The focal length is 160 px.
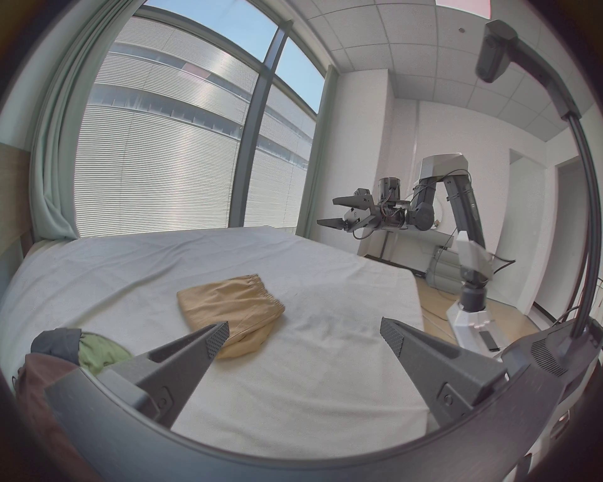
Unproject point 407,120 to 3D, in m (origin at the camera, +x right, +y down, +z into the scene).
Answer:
(1.750, -1.997, 2.001)

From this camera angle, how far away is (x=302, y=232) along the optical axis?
2.22m

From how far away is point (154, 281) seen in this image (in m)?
0.40

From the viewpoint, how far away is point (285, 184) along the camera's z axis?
6.250 ft

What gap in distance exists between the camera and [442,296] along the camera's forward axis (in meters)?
1.71

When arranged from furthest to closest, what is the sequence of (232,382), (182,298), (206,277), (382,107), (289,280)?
(382,107) → (289,280) → (206,277) → (182,298) → (232,382)

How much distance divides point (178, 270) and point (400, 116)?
134.23 inches

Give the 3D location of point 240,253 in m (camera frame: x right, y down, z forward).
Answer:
(-0.321, 0.062, 0.833)

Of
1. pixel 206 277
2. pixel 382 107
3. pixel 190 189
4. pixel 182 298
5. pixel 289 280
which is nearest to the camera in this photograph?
pixel 182 298

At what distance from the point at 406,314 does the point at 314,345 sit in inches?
16.01

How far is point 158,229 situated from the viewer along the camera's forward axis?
94.3 cm

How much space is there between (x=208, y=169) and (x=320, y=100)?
189.9 cm

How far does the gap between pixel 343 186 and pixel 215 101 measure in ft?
5.55

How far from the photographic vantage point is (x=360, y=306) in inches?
21.37

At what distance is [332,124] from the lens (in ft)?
6.41

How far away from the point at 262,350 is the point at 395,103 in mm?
3547

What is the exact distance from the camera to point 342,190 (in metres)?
2.04

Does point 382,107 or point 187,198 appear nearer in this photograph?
point 187,198

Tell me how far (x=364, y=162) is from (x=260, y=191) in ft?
4.41

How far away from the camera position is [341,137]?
1.93 meters

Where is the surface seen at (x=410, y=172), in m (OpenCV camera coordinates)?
(1.736, -1.096, 2.168)

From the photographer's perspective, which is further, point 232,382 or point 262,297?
point 262,297

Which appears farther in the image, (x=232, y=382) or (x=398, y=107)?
(x=398, y=107)
